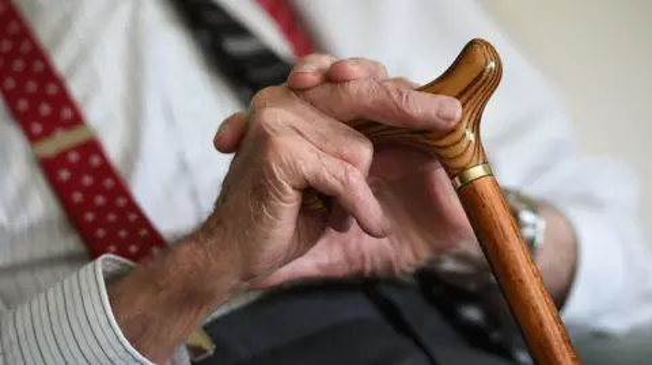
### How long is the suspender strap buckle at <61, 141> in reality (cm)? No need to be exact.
5 cm

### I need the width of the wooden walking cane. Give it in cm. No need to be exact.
13 cm

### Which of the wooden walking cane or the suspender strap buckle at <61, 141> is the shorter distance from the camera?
The wooden walking cane

